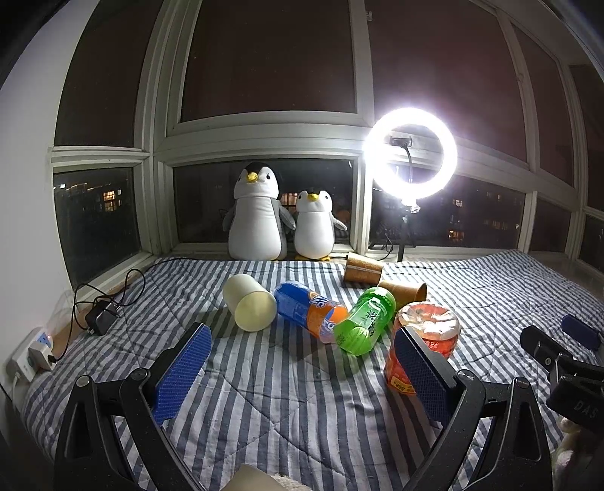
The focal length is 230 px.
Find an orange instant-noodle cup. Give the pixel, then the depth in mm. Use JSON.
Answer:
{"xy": [430, 332], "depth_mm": 212}

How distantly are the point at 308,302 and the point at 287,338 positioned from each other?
0.227ft

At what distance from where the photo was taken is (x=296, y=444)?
180 mm

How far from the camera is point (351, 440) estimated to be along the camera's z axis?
182 millimetres

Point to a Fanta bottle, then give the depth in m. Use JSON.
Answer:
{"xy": [309, 309], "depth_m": 0.343}

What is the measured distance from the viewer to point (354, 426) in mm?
199

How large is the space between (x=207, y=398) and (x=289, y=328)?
0.188 metres

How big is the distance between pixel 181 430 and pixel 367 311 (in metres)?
0.295

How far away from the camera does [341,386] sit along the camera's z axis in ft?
0.848

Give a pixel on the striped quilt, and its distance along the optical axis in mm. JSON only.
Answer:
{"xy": [287, 407], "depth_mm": 228}

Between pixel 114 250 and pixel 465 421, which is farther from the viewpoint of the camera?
pixel 114 250

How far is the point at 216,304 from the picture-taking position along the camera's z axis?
1.433ft

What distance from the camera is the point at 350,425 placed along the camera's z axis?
0.202m

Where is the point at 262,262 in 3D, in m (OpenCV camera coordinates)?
(-0.112, 0.013, 0.640)

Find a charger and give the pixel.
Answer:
(100,321)

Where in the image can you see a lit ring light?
[412,154]

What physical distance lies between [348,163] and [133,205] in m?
0.764

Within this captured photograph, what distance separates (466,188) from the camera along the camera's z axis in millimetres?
727

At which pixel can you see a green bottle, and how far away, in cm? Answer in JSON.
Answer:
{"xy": [366, 321], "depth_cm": 30.4}

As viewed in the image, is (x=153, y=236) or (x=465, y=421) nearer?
(x=465, y=421)

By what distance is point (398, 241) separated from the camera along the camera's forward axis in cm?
69.8

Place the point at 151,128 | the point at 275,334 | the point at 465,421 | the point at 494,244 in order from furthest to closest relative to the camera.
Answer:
the point at 494,244 → the point at 151,128 → the point at 275,334 → the point at 465,421

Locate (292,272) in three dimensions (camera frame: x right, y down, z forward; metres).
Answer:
(-0.028, 0.038, 0.588)
